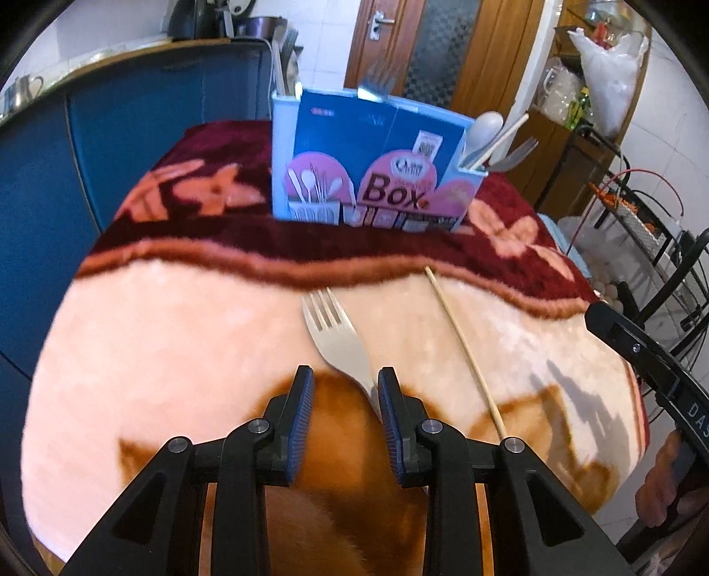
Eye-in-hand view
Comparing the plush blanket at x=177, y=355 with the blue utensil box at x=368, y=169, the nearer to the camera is the plush blanket.
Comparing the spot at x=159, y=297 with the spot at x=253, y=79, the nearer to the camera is the spot at x=159, y=297.
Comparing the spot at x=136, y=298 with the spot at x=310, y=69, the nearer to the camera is the spot at x=136, y=298.
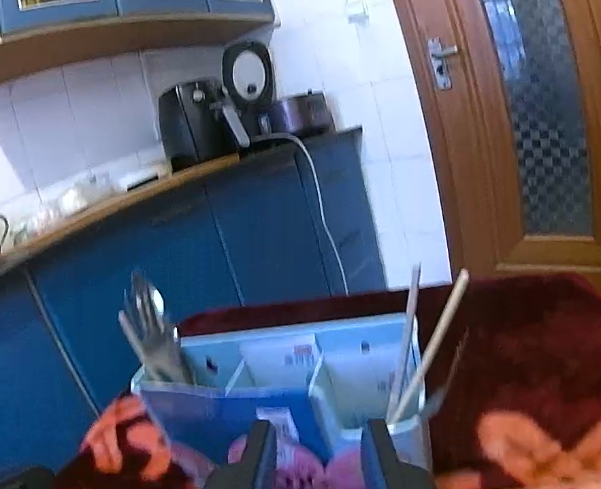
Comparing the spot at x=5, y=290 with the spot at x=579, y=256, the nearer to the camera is the spot at x=5, y=290.
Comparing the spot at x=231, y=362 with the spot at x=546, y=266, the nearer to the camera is the spot at x=231, y=362.
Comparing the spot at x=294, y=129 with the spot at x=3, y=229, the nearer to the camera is the spot at x=3, y=229.
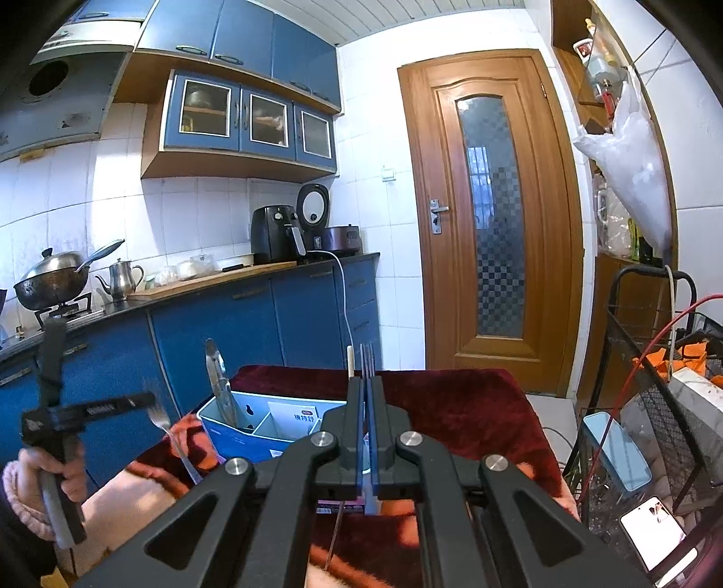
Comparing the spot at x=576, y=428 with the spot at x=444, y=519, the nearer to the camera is the spot at x=444, y=519.
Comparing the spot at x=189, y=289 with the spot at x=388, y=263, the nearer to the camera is the spot at x=189, y=289.
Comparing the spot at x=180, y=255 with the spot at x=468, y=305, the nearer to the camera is the spot at x=180, y=255.
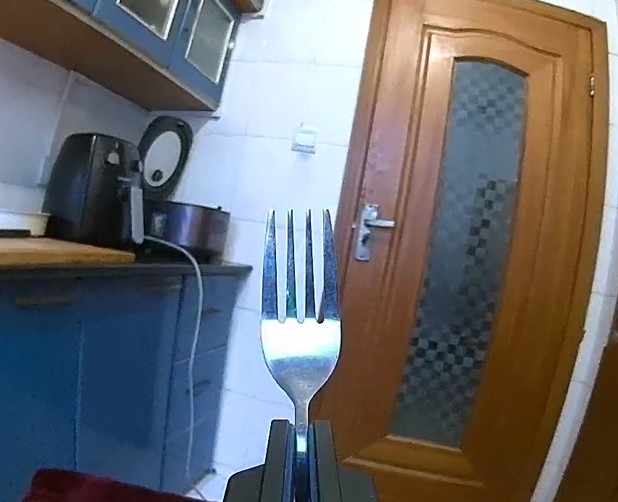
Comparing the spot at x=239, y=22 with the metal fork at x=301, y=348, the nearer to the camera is the metal fork at x=301, y=348.
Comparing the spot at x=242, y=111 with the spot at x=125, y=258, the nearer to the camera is the spot at x=125, y=258.
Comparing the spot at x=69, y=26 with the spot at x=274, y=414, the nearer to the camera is the spot at x=69, y=26.
